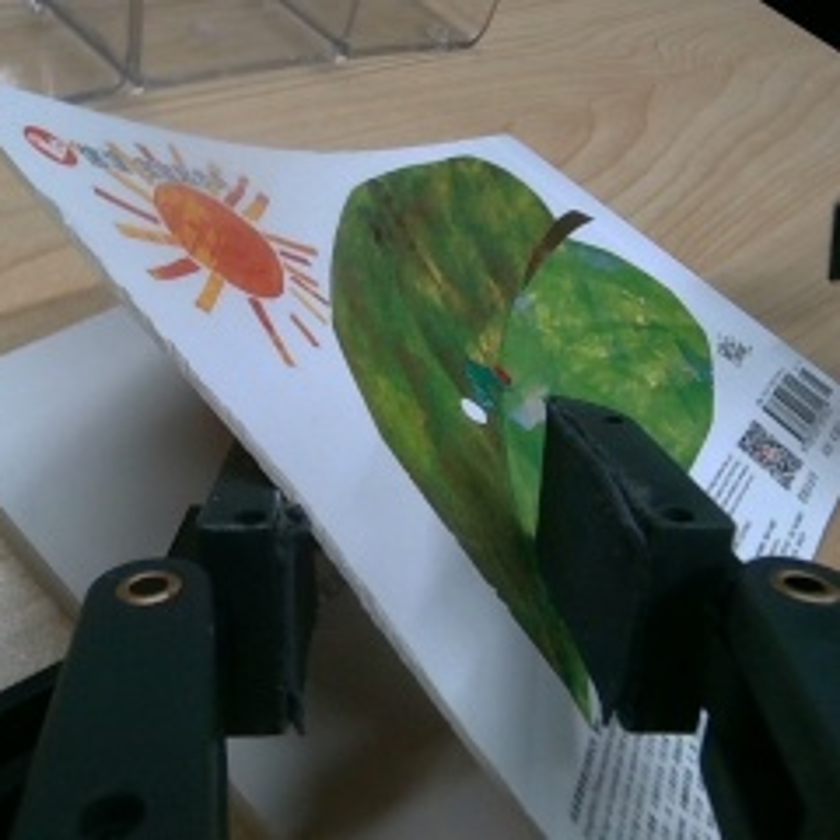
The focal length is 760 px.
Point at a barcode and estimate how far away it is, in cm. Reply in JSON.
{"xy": [799, 397], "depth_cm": 20.2}
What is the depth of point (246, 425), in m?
0.08
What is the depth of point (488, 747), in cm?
7.8
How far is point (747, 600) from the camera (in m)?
0.07
